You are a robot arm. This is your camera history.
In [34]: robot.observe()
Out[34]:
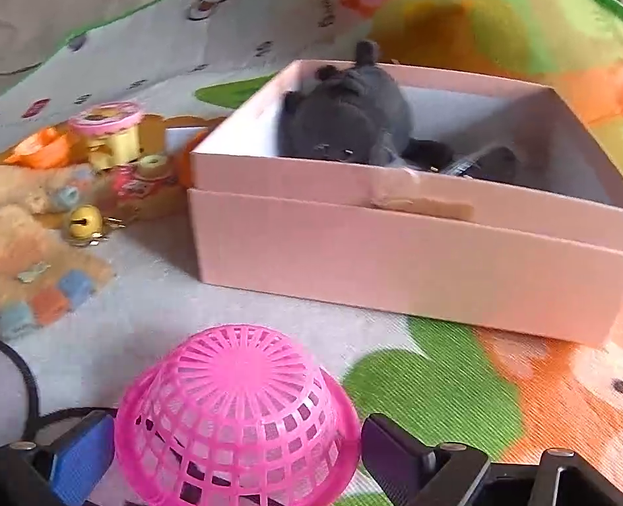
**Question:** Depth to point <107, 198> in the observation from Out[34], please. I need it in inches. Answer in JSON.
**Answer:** {"answer_in": 11.0}

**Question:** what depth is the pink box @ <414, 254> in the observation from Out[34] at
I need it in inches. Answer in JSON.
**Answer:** {"answer_in": 7.7}

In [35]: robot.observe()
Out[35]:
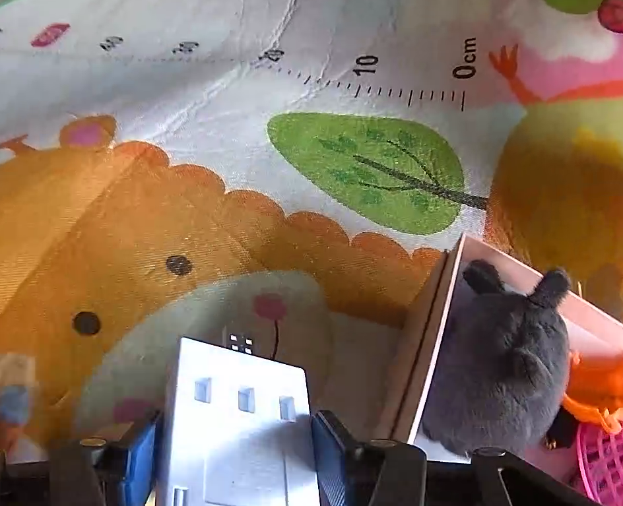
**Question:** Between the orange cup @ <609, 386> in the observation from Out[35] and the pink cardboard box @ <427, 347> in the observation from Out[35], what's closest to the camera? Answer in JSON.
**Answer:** {"answer": "pink cardboard box"}

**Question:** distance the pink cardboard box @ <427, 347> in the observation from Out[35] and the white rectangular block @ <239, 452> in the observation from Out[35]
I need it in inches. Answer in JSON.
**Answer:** {"answer_in": 3.7}

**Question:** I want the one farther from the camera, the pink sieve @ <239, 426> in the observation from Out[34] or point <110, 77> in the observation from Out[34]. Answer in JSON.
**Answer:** {"answer": "point <110, 77> in the observation from Out[34]"}

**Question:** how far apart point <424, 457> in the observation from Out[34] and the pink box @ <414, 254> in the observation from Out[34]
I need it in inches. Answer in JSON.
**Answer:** {"answer_in": 4.2}

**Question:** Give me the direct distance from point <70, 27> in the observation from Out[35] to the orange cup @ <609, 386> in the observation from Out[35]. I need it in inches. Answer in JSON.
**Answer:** {"answer_in": 26.0}

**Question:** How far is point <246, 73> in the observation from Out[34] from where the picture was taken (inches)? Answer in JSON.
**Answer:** {"answer_in": 22.2}

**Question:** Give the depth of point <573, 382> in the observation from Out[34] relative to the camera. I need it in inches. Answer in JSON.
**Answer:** {"answer_in": 7.3}

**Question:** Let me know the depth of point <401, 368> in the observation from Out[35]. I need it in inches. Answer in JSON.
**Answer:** {"answer_in": 8.1}

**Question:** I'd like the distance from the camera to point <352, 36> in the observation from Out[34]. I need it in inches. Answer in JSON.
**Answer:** {"answer_in": 19.9}

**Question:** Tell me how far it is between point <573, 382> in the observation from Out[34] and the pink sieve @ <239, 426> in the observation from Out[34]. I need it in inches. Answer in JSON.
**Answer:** {"answer_in": 6.0}

